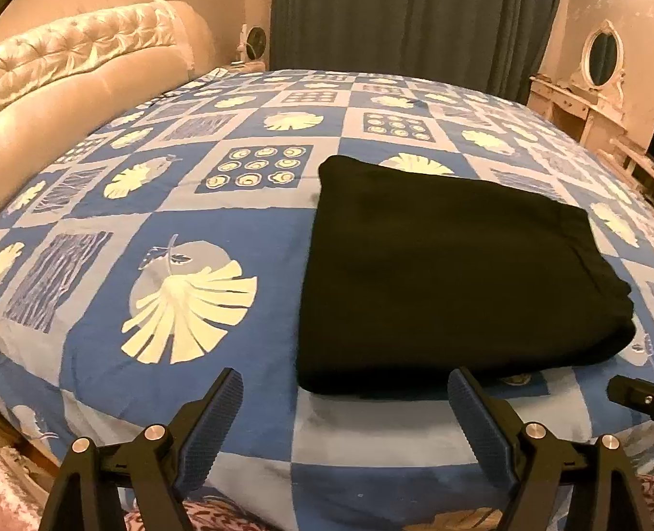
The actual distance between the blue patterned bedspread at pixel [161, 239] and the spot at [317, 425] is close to 25.6 cm.
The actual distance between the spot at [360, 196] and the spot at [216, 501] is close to 26.2 cm.
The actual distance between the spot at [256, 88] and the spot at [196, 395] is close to 107.9 cm.
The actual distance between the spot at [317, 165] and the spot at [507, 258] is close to 29.8 cm.
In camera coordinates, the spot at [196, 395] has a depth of 17.0 cm.
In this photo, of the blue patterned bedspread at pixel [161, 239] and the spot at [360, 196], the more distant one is the blue patterned bedspread at pixel [161, 239].
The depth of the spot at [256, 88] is 93.4 cm.
